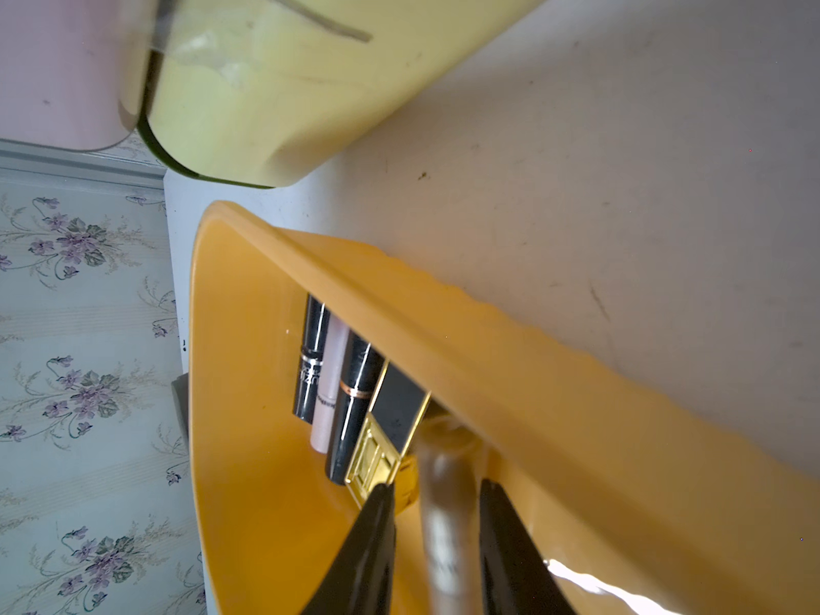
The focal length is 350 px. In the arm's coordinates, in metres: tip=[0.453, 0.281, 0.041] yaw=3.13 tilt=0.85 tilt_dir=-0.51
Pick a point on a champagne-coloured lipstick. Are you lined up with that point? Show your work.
Champagne-coloured lipstick: pixel (445, 533)
Spot straight below the gripper: (461, 482)
Gap right in the picture ≈ -0.005 m
Gap up in the picture ≈ -0.017 m
Picture right, in the arm's axes = (cos(yaw), sin(yaw)) = (cos(3.13), sin(3.13)) = (-1.000, 0.012)
Picture up, in the arm's axes = (-sin(yaw), cos(yaw)) = (-0.012, -1.000)
Move = gap right · picture right + gap up · picture up = -0.005 · (-1.000, 0.012) + (-0.017) · (-0.012, -1.000) = (0.005, 0.017) m
Goal = tip + move = (0.453, 0.281) + (0.005, 0.017) = (0.458, 0.298) m
Length of the move = √(0.005² + 0.017²) = 0.018 m
Lined up (within 0.02 m)? 0.018 < 0.02, so yes
